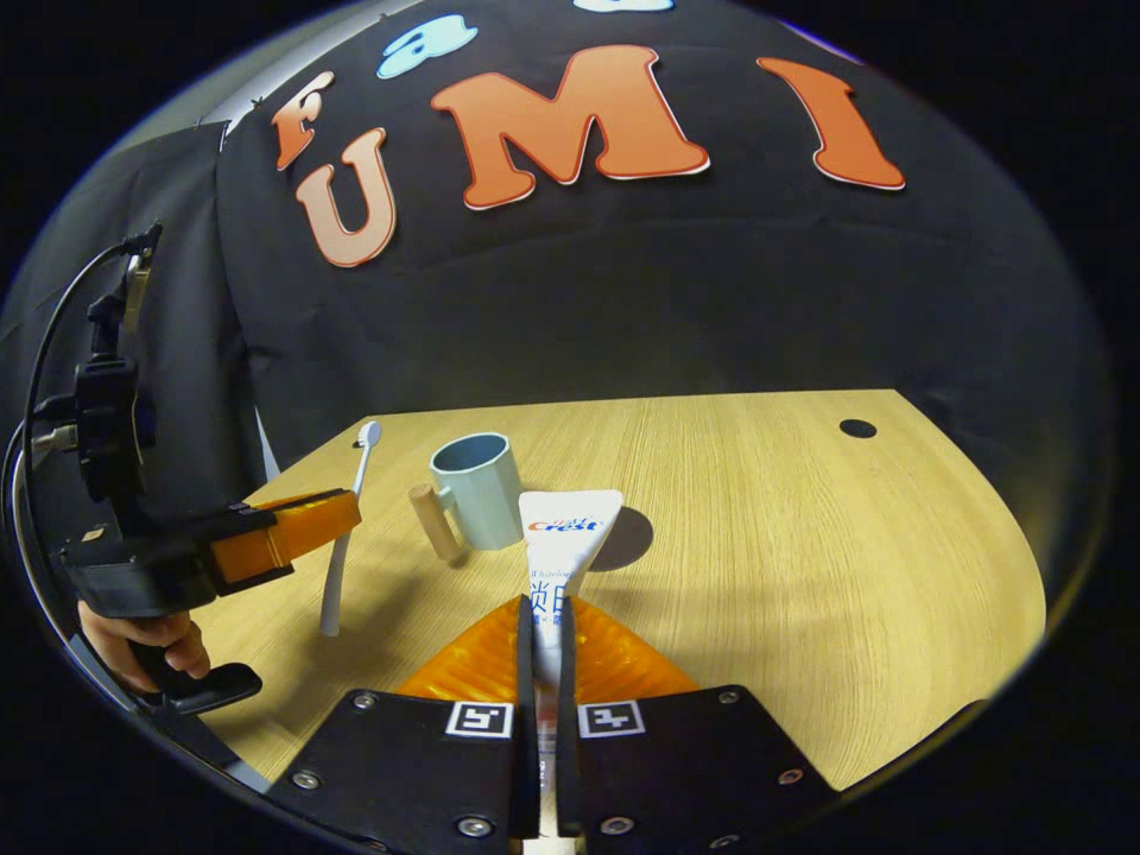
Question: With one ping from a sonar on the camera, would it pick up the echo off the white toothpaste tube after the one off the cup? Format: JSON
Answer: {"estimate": "no"}

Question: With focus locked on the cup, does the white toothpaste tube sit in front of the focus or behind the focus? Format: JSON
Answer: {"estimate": "in front of the focus"}

